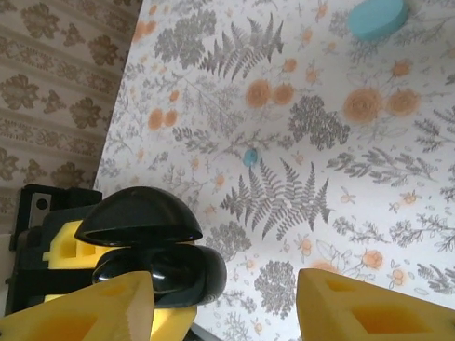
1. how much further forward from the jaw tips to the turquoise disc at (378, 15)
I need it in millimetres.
338mm
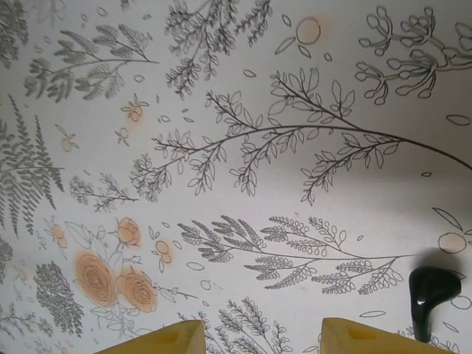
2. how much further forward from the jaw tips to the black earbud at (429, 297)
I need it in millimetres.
24mm
